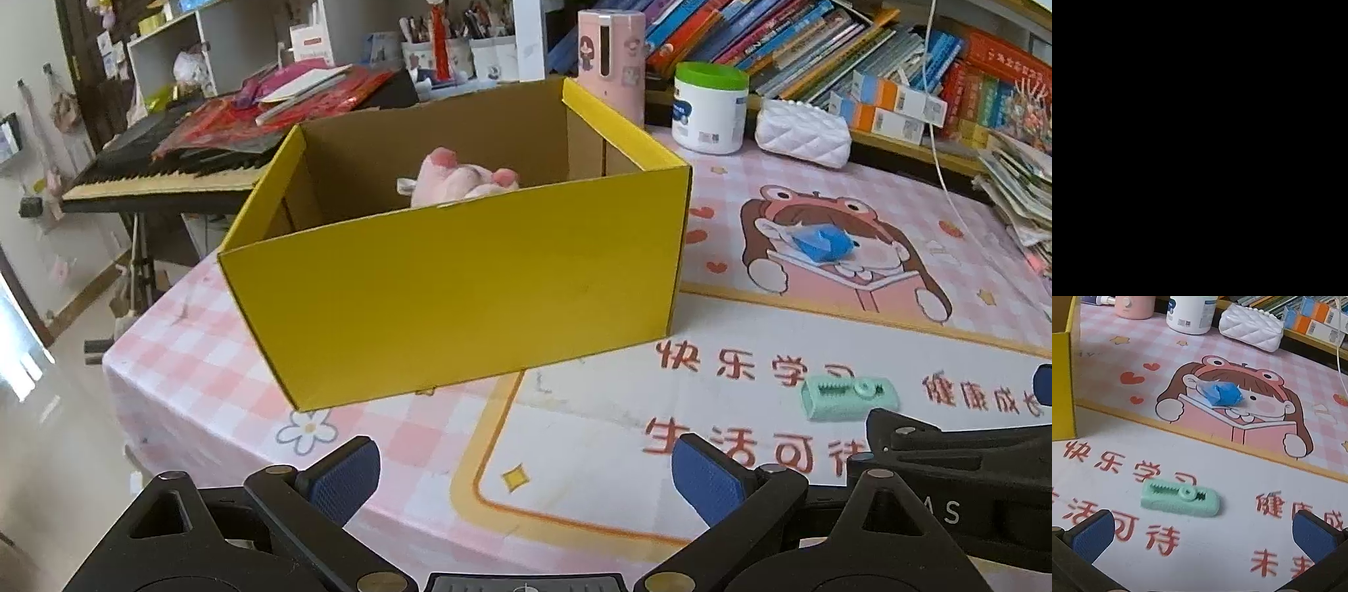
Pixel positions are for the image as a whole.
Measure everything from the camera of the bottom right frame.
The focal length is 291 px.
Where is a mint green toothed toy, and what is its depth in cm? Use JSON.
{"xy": [1180, 498], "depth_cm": 23.9}
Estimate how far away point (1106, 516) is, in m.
0.119
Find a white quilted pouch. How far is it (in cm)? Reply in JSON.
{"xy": [1251, 327], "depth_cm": 50.7}
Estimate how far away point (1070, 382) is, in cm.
23.3
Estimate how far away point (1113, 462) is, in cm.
27.0
